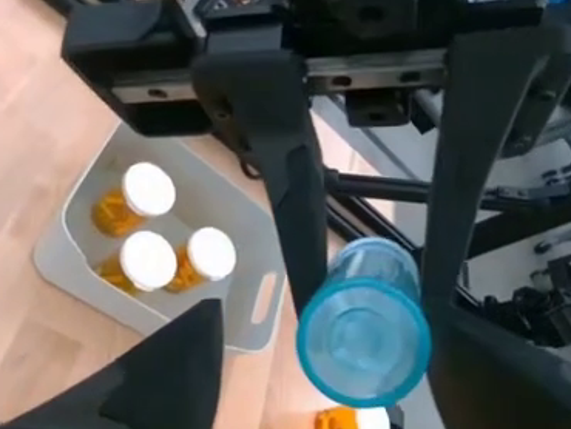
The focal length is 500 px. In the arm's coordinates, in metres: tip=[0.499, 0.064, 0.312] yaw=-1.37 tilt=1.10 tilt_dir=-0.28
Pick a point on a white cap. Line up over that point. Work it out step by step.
White cap: at (148, 264)
Where the gripper would land: (324, 323)
Error right in the image ~ 0.071 m (as if seen from straight overhead; perspective puts the point's pixel left of the landing spot)
Error up in the image ~ 0.140 m
Image right, in the arm's axes = (cos(yaw), sin(yaw)) = (cos(-1.37), sin(-1.37)) = (0.199, -0.980)
Image up, in the arm's axes = (-sin(yaw), cos(yaw)) = (0.980, 0.199)
Move = error right * image right + error up * image up = 0.071 * (0.199, -0.980) + 0.140 * (0.980, 0.199) = (0.151, -0.042) m
Target = tip + move = (0.499, 0.064) + (0.151, -0.042) = (0.650, 0.022) m
Distance to move = sqrt(0.151**2 + (-0.042)**2) = 0.157 m
Lined up before the move (within 0.02 m)? 0.157 >= 0.02, so no
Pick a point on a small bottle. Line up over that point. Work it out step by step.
Small bottle: at (142, 199)
Where the gripper would land: (324, 323)
Error right in the image ~ 0.056 m (as if seen from straight overhead; perspective puts the point's pixel left of the landing spot)
Error up in the image ~ 0.191 m
Image right, in the arm's axes = (cos(yaw), sin(yaw)) = (cos(-1.37), sin(-1.37)) = (0.199, -0.980)
Image up, in the arm's axes = (-sin(yaw), cos(yaw)) = (0.980, 0.199)
Move = error right * image right + error up * image up = 0.056 * (0.199, -0.980) + 0.191 * (0.980, 0.199) = (0.198, -0.017) m
Target = tip + move = (0.499, 0.064) + (0.198, -0.017) = (0.697, 0.047) m
Distance to move = sqrt(0.198**2 + (-0.017)**2) = 0.199 m
Lined up before the move (within 0.02 m)? 0.199 >= 0.02, so no
